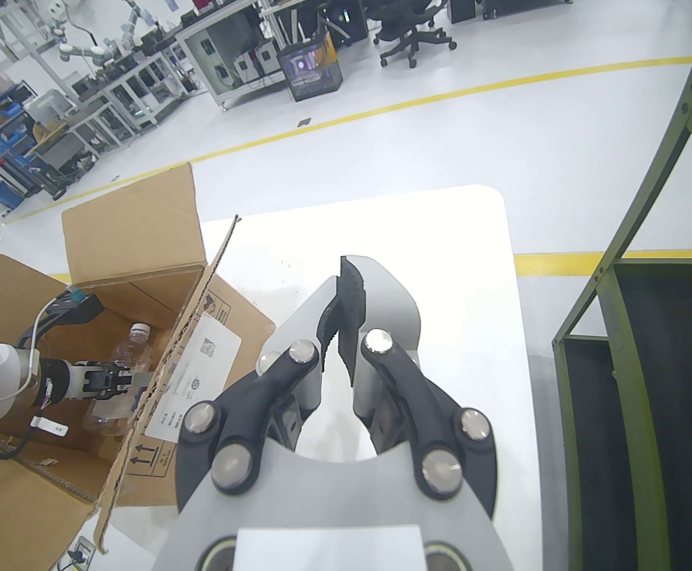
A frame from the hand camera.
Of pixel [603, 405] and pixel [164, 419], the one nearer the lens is pixel [164, 419].
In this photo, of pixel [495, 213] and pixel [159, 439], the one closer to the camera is pixel [159, 439].
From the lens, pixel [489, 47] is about 227.9 cm away.
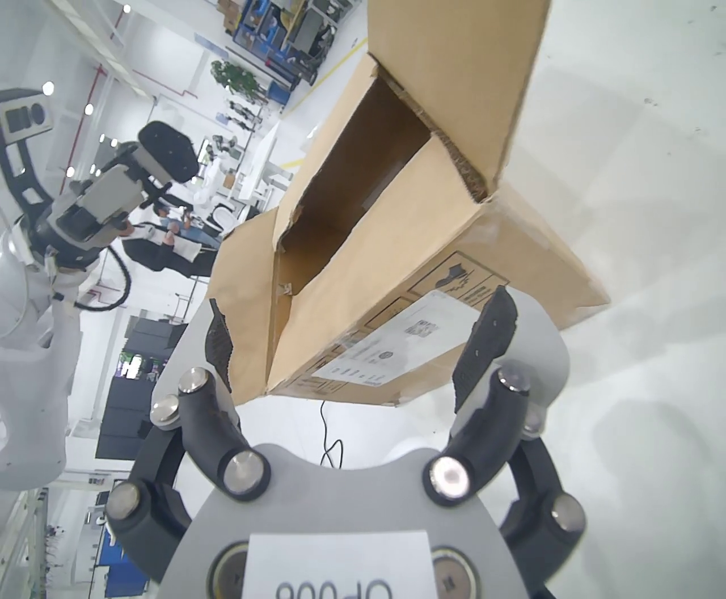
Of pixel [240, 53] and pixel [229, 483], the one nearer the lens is pixel [229, 483].
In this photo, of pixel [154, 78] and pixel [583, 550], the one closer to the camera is pixel [583, 550].
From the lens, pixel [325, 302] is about 22.4 cm away.
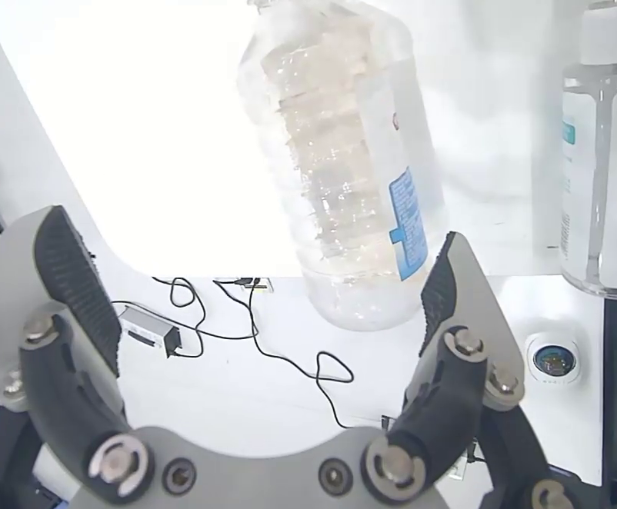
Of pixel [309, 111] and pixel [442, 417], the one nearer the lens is pixel [442, 417].
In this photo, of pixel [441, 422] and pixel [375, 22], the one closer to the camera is pixel [441, 422].
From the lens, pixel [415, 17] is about 16.0 cm away.
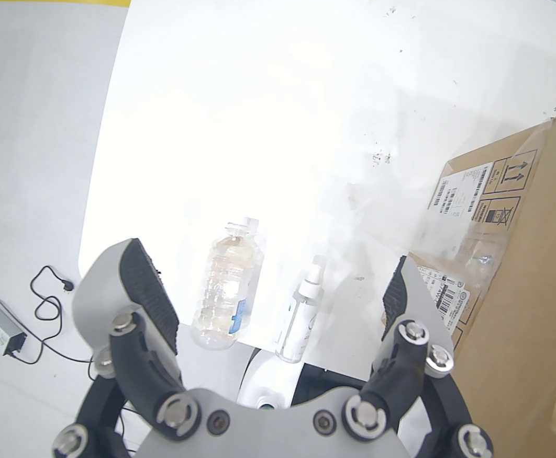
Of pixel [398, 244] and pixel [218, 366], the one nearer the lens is pixel [398, 244].
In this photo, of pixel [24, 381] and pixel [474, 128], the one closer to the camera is pixel [474, 128].
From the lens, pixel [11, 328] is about 104.0 cm away.
